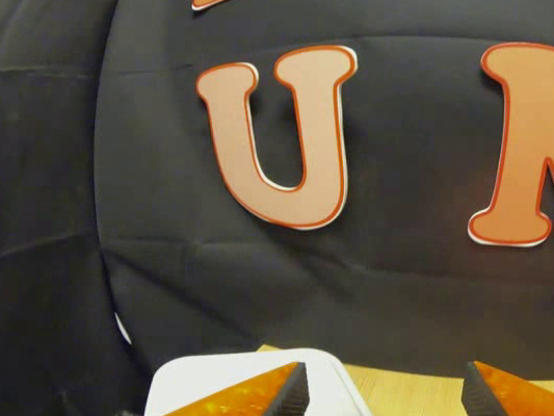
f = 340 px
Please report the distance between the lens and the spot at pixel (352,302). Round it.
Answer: 55 centimeters.
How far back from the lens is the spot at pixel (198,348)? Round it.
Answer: 76 centimeters.
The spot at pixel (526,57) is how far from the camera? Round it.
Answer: 29 centimeters.
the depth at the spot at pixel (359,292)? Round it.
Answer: 54 centimeters.
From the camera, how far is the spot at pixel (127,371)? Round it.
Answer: 71 centimeters.
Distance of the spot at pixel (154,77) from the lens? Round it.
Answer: 64 centimeters.
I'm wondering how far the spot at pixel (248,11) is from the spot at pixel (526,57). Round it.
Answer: 46 centimeters.
